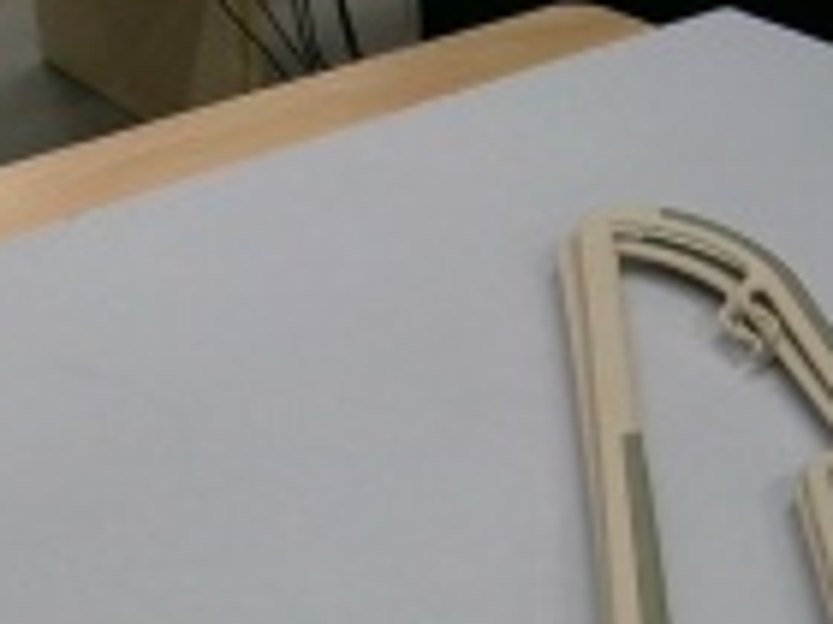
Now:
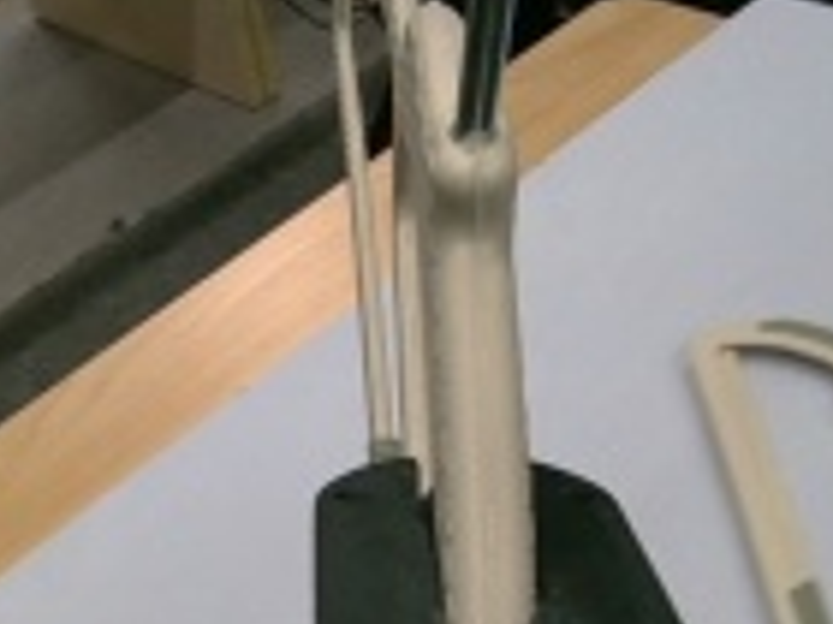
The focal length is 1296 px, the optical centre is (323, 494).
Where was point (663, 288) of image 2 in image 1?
[554, 204]
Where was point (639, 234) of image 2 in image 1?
[542, 161]
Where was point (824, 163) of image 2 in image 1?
[750, 137]
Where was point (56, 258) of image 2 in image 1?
hidden
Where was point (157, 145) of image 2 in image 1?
hidden
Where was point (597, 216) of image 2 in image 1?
[503, 141]
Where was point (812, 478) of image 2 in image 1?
[669, 380]
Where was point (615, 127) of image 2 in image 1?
[544, 79]
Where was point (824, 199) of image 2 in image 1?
[743, 163]
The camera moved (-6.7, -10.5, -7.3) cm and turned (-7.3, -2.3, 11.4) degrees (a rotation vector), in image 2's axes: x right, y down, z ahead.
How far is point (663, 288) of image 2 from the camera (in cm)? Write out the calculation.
In image 1: (554, 204)
Lens distortion: small
Without the rotation = (554, 204) rotated by (7.3, 2.3, -11.4) degrees = (536, -25)
Parallax in y = -25 - 288 = -313 px
Pixels from centre = -25 - 494 = -519 px
Depth = (focal length * move down - pixels from centre * move ahead) / parallax = (1296 * (-10.5) - (-519) * (-7.3)) / (-313) = (-13608 - 3788.7) / (-313) = -17396.7 / (-313) = 55.6 cm
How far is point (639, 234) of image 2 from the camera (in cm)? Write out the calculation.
In image 1: (542, 161)
Lens distortion: small
Without the rotation = (542, 161) rotated by (7.3, 2.3, -11.4) degrees = (516, -69)
Parallax in y = -69 - 234 = -303 px
Pixels from centre = -69 - 494 = -563 px
Depth = (focal length * move down - pixels from centre * move ahead) / parallax = (1296 * (-10.5) - (-563) * (-7.3)) / (-303) = (-13608 - 4109.9) / (-303) = -17717.9 / (-303) = 58.5 cm
